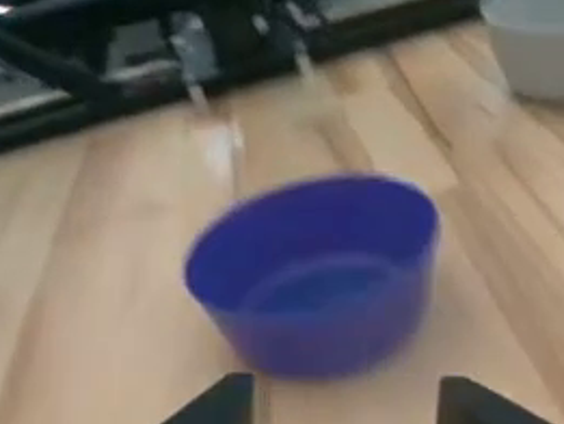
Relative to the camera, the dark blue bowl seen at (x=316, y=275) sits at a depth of 37 centimetres.
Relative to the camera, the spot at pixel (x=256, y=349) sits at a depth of 30 centimetres.
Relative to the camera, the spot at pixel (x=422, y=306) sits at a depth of 32 centimetres.
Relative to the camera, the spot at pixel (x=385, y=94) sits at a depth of 59 centimetres.
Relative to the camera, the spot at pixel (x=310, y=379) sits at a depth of 31 centimetres.
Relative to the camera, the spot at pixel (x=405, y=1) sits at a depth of 75 centimetres.
